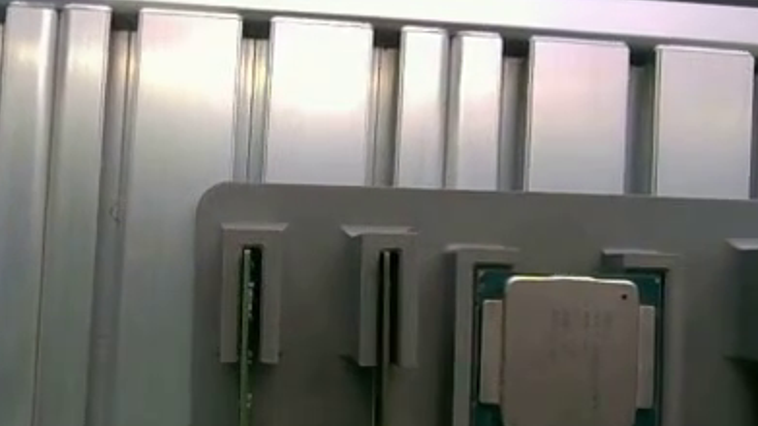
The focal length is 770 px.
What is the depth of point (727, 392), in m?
0.224
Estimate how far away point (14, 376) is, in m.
0.226
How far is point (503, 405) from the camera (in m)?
0.208
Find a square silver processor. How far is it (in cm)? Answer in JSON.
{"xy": [570, 326], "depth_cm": 20.9}
